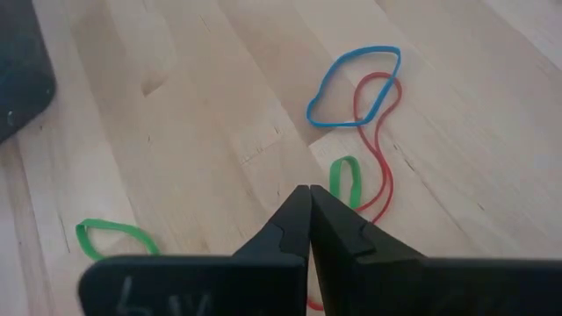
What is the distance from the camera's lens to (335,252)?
2.99 inches

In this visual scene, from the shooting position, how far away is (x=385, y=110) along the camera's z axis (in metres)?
0.18

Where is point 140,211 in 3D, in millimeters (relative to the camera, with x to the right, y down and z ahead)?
(-106, 41, 215)

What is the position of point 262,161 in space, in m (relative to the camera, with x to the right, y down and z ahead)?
(-0.012, 0.003, 0.195)

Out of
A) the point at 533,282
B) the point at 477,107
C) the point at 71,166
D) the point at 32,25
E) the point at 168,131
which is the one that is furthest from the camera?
the point at 32,25

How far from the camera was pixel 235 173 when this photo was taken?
19.9cm

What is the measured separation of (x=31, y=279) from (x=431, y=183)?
1.018 feet

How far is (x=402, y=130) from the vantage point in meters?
0.17

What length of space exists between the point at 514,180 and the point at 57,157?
34.1 cm

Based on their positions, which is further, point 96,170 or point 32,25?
point 32,25

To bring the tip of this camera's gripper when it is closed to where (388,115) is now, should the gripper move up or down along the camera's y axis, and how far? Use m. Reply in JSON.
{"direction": "up", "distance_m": 0.045}

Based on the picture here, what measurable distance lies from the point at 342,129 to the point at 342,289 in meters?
0.13

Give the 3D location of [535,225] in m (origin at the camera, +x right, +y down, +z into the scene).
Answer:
(0.130, 0.034, 0.144)

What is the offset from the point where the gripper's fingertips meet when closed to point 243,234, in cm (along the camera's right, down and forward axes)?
(-3.4, 3.2, 7.8)

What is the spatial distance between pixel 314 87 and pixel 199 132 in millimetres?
91

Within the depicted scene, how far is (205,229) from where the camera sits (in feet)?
0.64

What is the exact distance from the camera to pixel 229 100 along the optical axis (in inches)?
8.40

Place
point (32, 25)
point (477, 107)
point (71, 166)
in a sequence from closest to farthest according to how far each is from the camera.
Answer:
point (477, 107) → point (71, 166) → point (32, 25)

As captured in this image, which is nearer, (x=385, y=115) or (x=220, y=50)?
(x=385, y=115)

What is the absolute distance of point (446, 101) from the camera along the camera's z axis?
0.17 metres

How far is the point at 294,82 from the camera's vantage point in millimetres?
201

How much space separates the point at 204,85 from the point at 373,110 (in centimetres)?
12.9

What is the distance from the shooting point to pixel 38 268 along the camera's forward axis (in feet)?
0.76

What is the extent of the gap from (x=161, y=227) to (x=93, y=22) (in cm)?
22.2

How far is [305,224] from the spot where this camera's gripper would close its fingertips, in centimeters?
3.3

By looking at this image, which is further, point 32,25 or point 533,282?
point 32,25

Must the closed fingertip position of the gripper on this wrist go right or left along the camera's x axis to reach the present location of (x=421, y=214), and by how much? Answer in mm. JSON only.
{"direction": "right", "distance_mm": 69}
